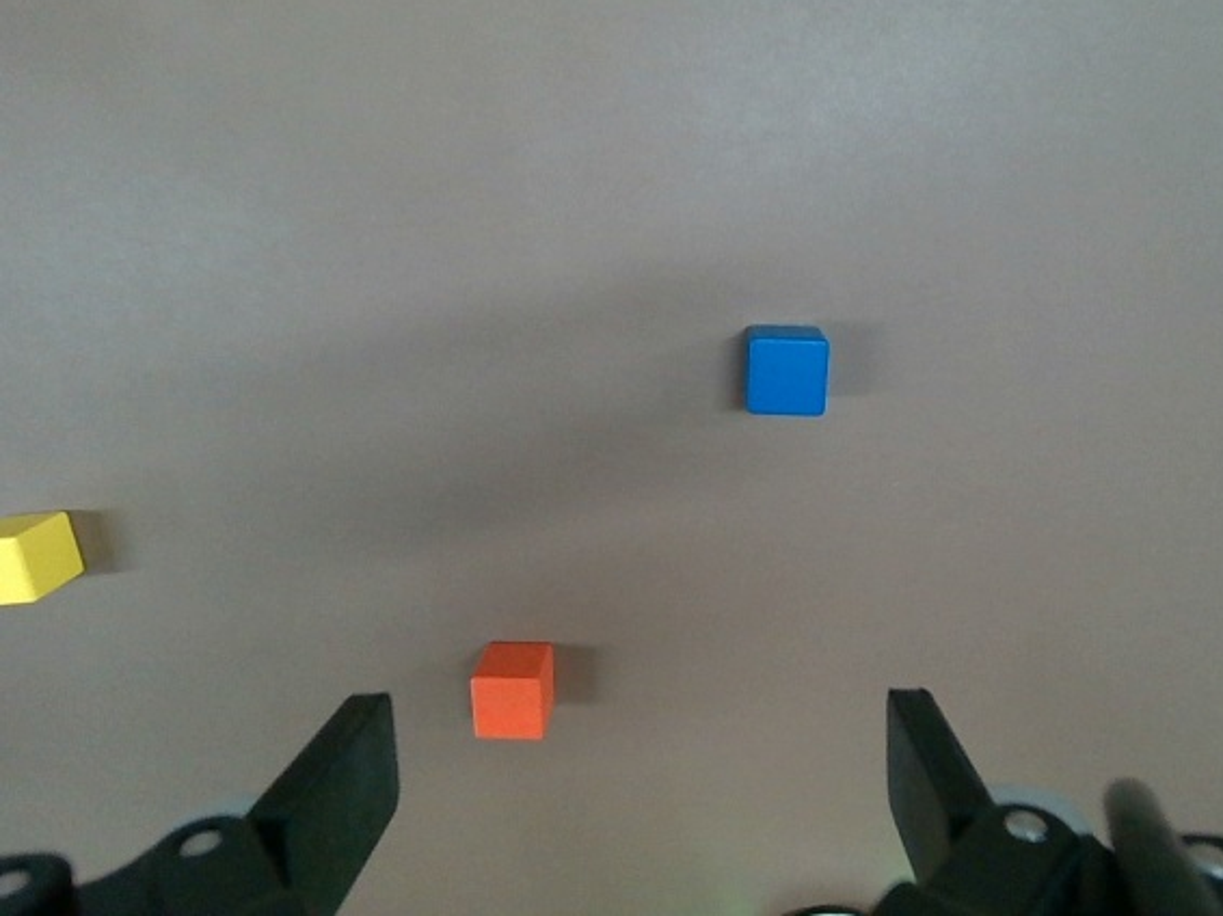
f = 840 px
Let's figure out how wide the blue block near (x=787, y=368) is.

2.1 in

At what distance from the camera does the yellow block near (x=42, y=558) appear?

It's 23.1 in away.

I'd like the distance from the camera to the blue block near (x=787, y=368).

The camera is 20.6 in from the blue block near (x=787, y=368).

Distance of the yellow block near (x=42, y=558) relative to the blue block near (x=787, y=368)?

Approximately 21.3 in.

